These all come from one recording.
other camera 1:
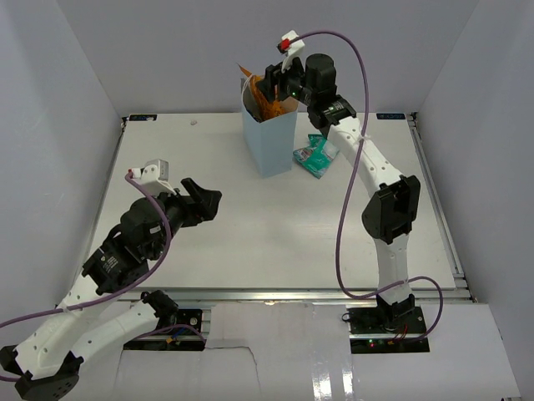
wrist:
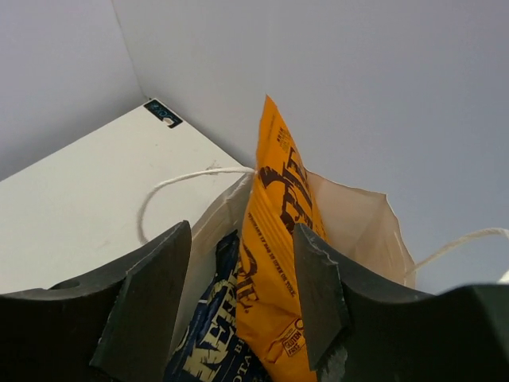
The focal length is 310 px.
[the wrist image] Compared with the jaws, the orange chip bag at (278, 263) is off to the right.
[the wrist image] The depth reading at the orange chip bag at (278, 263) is 17 centimeters.
